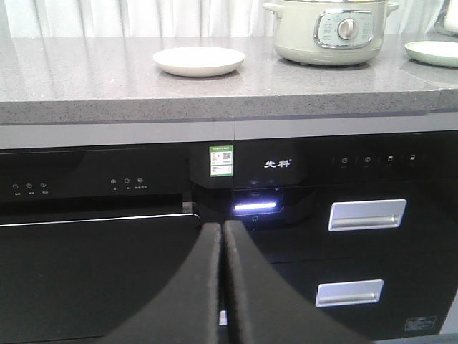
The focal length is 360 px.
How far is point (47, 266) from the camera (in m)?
0.734
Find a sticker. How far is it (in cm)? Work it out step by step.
Position in the image: (222, 154)
Edges: (210, 161), (232, 161)
Apparent size = 232 - 210 = 22 px
Actual size ≈ 4.2 cm
Depth = focal length * actual size / apparent size = 360 * 4.2 / 22 = 68.7 cm
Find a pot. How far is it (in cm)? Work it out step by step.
Position in the image: (331, 32)
Edges: (275, 32), (383, 32)
Apparent size = 383 - 275 = 108 px
Actual size ≈ 22.5 cm
Depth = focal length * actual size / apparent size = 360 * 22.5 / 108 = 75.0 cm
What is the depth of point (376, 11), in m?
0.720
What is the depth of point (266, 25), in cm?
117.5
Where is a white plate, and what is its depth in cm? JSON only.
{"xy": [220, 66], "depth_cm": 68.7}
